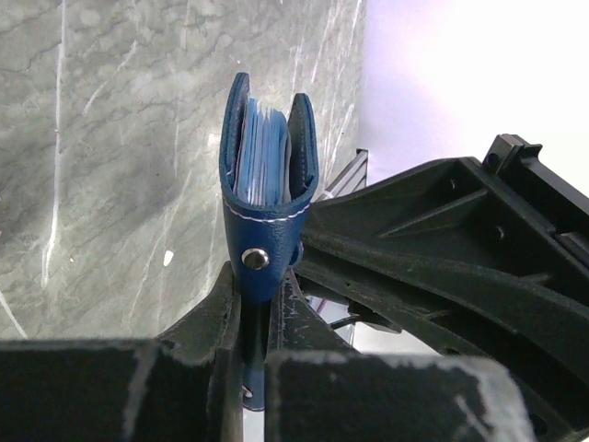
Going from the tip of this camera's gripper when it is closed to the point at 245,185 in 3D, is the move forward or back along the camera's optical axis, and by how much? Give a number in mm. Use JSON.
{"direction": "back", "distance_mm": 49}

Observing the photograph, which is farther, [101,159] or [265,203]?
[101,159]

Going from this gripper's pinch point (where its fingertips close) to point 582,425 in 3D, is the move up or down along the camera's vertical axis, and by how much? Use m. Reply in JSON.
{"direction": "down", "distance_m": 0.046}

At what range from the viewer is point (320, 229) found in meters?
0.151

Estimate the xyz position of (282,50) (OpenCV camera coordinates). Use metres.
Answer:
(-0.011, -0.141, 0.327)

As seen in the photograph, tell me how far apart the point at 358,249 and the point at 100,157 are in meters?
0.126

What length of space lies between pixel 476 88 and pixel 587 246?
48.9 cm

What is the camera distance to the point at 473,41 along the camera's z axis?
0.536 meters

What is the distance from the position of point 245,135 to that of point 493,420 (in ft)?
0.310

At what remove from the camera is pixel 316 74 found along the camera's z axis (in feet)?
1.331

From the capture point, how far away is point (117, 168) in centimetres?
19.2

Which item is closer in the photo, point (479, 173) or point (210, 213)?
point (479, 173)

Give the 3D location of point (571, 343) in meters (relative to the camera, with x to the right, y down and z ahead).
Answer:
(0.083, 0.036, 0.120)

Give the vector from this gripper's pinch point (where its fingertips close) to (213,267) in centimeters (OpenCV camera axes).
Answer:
(-4.9, 1.6, 14.4)

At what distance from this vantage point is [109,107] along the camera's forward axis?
0.594 feet

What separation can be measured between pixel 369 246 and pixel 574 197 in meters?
0.076

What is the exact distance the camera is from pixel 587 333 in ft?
0.382

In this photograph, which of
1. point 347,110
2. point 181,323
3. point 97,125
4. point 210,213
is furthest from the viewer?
point 347,110

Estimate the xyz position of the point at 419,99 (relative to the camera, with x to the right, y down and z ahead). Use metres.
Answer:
(0.186, -0.181, 0.599)

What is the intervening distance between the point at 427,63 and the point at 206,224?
449mm

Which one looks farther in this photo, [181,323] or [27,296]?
[27,296]

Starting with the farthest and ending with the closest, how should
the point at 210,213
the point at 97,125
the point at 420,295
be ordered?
the point at 210,213 > the point at 97,125 > the point at 420,295

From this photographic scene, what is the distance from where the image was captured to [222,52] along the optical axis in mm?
252

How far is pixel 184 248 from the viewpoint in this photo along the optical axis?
0.256m

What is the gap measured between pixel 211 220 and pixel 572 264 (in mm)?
211

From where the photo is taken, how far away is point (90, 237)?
0.185m

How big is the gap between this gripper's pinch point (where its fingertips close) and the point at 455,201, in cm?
7.9
